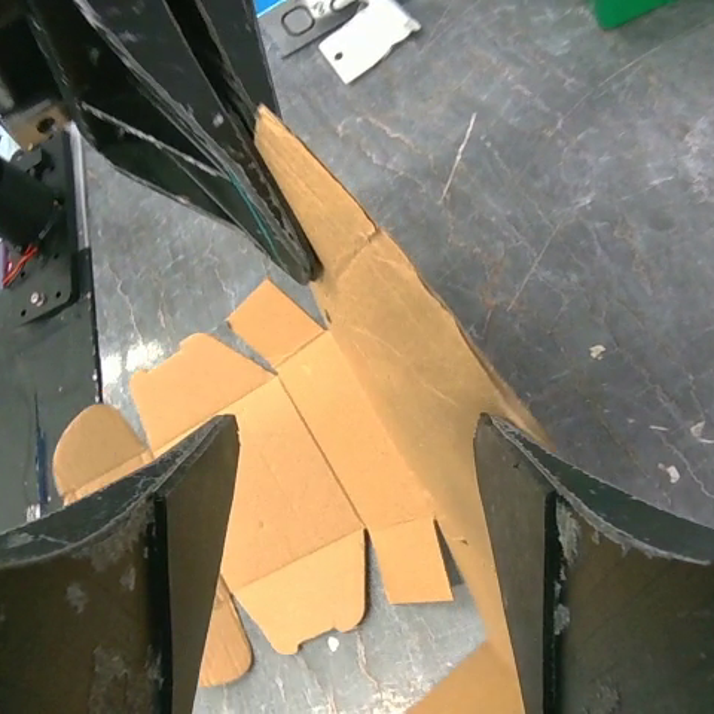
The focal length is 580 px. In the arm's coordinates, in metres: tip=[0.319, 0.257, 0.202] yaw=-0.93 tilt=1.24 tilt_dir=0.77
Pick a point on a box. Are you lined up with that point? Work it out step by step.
Box: at (357, 423)
Where the gripper would land if lowered vertically: (481, 495)
Gap right in the image ≈ -0.071 m
Gap up in the image ≈ 0.045 m
Image right, in the arm's axes = (cos(yaw), sin(yaw)) = (cos(-0.93), sin(-0.93)) = (0.598, -0.802)
Image up, in the arm's axes = (-sin(yaw), cos(yaw)) = (0.802, 0.598)
Move = gap right × image right + gap up × image up = -0.071 × (0.598, -0.802) + 0.045 × (0.802, 0.598) = (-0.006, 0.084) m
New position = tip + move = (0.319, 0.257) + (-0.006, 0.084) = (0.313, 0.341) m
Length of the move = √((-0.006)² + 0.084²) = 0.084 m
Lined up (within 0.02 m)? 0.084 ≥ 0.02, so no
